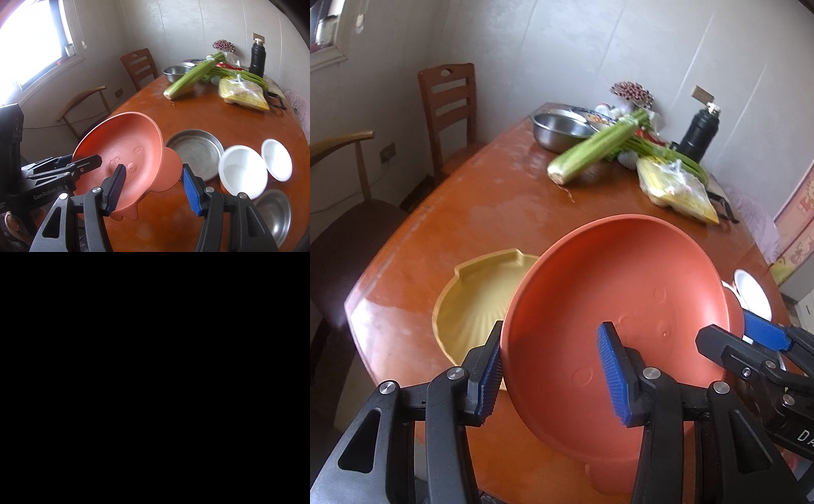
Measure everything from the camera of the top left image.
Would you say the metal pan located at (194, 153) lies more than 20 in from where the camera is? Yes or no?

no

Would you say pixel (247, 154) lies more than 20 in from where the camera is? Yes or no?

no

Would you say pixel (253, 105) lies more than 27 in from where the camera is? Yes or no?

no

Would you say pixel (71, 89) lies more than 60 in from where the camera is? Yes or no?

no

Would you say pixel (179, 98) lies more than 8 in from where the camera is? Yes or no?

yes

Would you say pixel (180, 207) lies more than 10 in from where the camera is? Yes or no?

no

